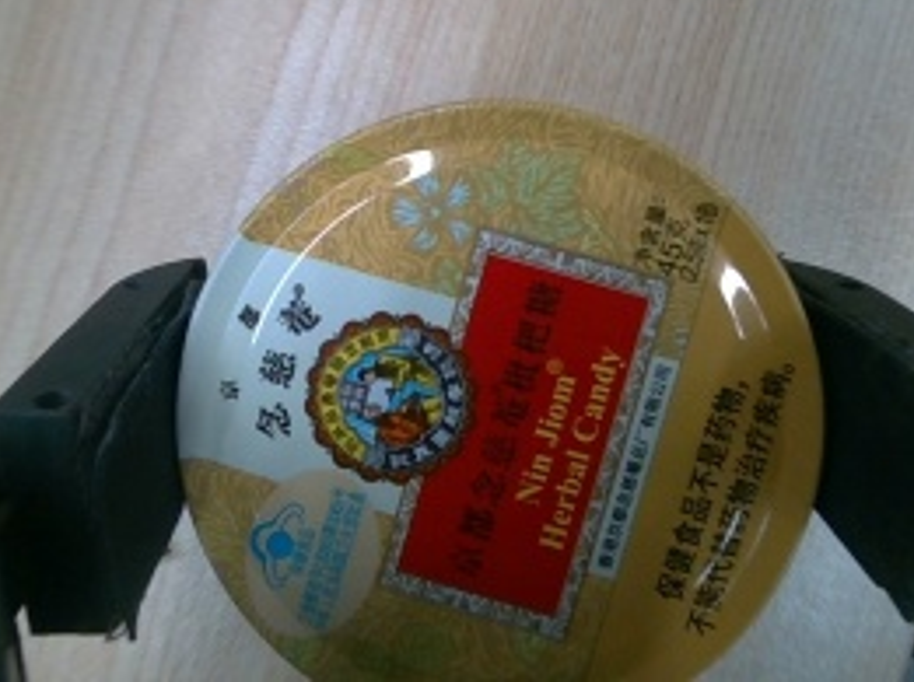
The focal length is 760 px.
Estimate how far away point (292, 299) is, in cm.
7.8
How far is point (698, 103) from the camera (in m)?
0.113
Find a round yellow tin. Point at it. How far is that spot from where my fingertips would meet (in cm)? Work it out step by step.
Where the fingertips would meet: pixel (468, 306), depth ≈ 11.2 cm
Round yellow tin: pixel (499, 403), depth ≈ 7.7 cm
Forward = object depth − fingertip depth = 7.7 − 11.2 = -3.5 cm
Right of the fingertips ≈ 0.0 cm
Down from the fingertips ≈ 0.8 cm
Distance = √(forward² + right² + down²) = √((-3.5)² + 0.0² + 0.8²) = 3.6 cm
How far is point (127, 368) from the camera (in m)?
0.073
